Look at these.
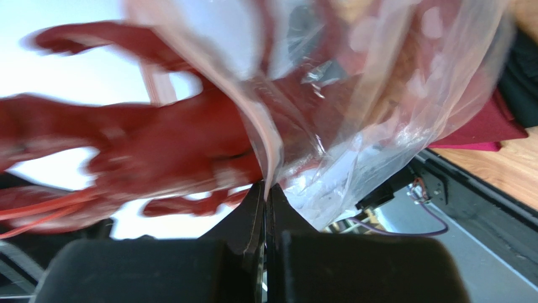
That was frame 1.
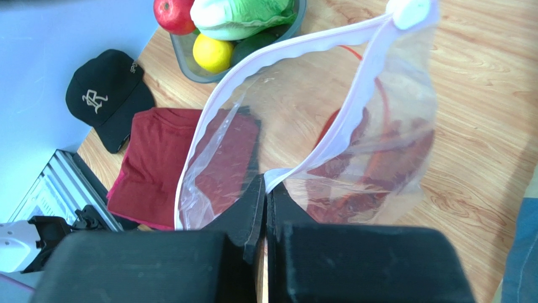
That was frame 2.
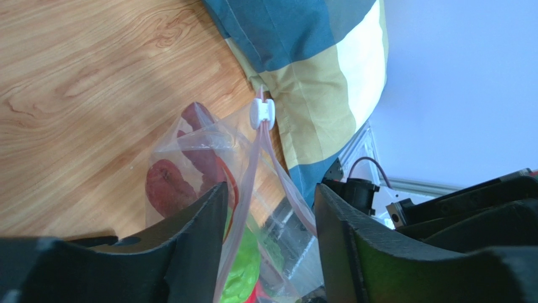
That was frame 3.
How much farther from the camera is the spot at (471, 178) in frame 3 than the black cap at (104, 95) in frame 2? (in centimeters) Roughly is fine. 19 cm
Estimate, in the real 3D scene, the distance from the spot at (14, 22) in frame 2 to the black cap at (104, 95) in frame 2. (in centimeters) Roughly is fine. 19 cm
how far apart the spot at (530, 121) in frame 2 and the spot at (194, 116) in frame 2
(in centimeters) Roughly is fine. 50 cm
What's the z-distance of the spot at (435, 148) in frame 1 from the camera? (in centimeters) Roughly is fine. 46 cm
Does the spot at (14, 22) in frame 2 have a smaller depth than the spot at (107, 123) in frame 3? no
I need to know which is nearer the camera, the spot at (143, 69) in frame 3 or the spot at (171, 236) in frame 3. the spot at (171, 236) in frame 3
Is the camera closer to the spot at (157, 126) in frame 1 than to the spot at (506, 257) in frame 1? yes
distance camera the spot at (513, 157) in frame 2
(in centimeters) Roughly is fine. 34 cm
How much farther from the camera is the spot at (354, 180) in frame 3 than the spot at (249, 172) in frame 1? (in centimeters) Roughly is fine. 44 cm
